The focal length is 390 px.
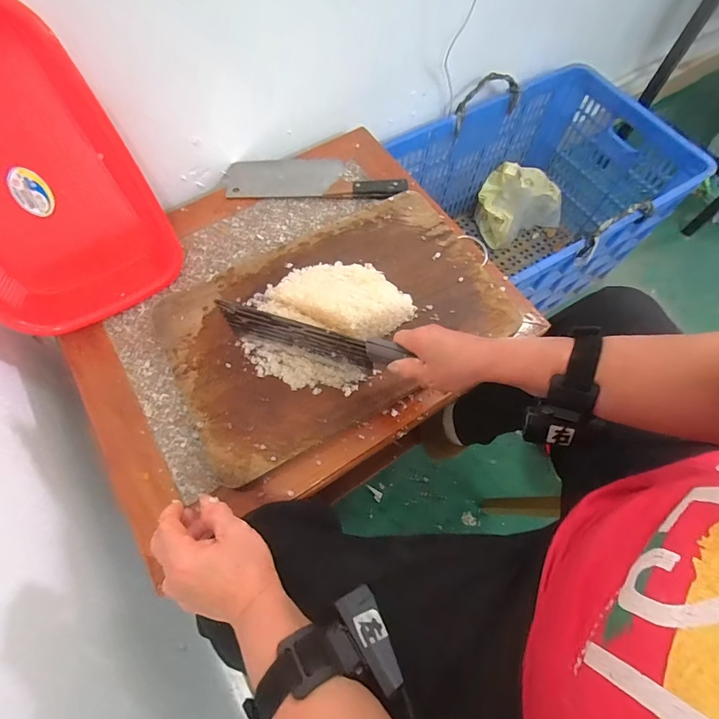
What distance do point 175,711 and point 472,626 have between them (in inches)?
15.36

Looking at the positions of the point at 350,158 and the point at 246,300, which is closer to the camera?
the point at 246,300

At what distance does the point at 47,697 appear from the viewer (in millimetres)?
327

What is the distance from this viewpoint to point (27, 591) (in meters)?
0.374

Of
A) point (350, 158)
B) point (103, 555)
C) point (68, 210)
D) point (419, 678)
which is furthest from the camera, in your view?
point (350, 158)

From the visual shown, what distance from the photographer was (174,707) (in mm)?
463

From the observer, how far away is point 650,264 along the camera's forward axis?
124.9cm

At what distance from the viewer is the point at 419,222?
0.606 m

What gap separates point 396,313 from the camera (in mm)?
511

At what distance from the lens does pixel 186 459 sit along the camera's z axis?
48.8 cm

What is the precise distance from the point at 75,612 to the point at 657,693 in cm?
50.3

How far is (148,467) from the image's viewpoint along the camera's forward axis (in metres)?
0.482

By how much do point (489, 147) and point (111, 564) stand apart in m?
1.168

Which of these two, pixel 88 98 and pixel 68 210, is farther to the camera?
pixel 68 210

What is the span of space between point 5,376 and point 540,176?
1.289 meters

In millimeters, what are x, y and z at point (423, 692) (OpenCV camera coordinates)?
(45, 232, 275)

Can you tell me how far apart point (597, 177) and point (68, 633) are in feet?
4.535

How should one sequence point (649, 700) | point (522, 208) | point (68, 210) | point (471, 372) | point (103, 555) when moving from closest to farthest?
point (649, 700)
point (471, 372)
point (103, 555)
point (68, 210)
point (522, 208)

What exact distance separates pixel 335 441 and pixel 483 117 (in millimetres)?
835

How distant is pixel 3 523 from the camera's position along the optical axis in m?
0.394

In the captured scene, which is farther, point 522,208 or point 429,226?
point 522,208

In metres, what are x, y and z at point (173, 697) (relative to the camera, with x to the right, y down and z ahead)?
(-0.222, 0.403, 0.470)

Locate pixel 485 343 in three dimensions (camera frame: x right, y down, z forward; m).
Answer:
(0.115, -0.014, 0.359)
